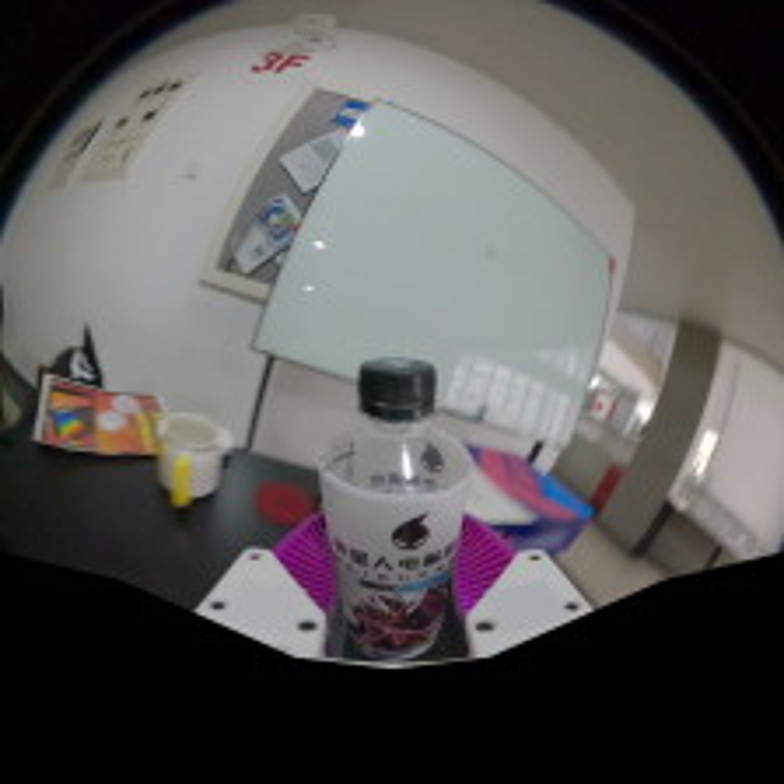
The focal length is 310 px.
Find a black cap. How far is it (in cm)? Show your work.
Pixel: (393, 390)
Endpoints: (362, 388), (435, 388)
Size in the image = 435 − 362 = 73 px
True size ≈ 2.4 cm
Depth = focal length × true size ÷ size in the image = 310 × 2.4 ÷ 73 = 10.2 cm
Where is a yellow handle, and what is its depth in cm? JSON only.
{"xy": [180, 495], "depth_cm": 27.1}
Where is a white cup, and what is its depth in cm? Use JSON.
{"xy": [194, 446], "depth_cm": 29.7}
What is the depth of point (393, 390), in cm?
9.7
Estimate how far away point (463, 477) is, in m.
0.099
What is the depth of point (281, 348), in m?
0.725
